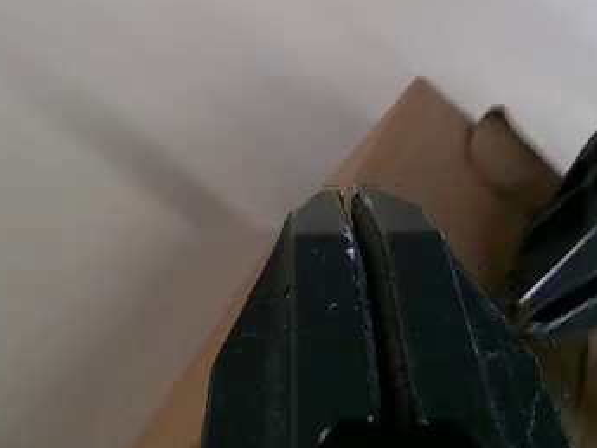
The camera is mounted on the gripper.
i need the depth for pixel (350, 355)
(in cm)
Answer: Approx. 6.2 centimetres
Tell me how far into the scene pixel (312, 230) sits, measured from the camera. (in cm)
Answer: Approx. 7.8 centimetres
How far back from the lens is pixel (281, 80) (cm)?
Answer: Approx. 23.4 centimetres
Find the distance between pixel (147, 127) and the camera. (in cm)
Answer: Approx. 18.8 centimetres
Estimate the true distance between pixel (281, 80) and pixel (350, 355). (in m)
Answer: Approx. 0.182 metres
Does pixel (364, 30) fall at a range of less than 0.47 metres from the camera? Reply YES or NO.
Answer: YES
